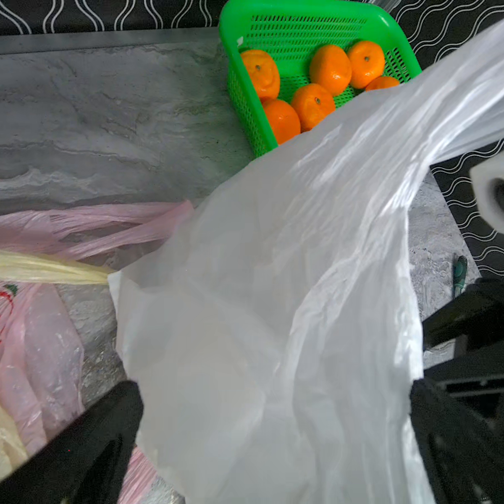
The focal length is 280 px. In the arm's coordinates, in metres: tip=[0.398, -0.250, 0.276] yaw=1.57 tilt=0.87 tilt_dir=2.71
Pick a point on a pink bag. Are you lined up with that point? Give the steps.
Pink bag: at (14, 338)
Spot straight below the gripper: (176, 352)
Gap right in the picture ≈ -0.145 m
Gap up in the picture ≈ 0.016 m
Picture right, in the arm's axes = (cos(yaw), sin(yaw)) = (cos(1.57), sin(1.57)) = (0.001, 1.000)
Picture up, in the arm's axes = (-sin(yaw), cos(yaw)) = (-1.000, 0.001)
Move = gap right × picture right + gap up × picture up = -0.145 × (0.001, 1.000) + 0.016 × (-1.000, 0.001) = (-0.016, -0.145) m
Goal = tip + move = (0.398, -0.250) + (-0.016, -0.145) = (0.382, -0.395) m
Length of the move = √((-0.016)² + (-0.145)²) = 0.146 m
Lined up (within 0.02 m)? 0.146 ≥ 0.02, so no
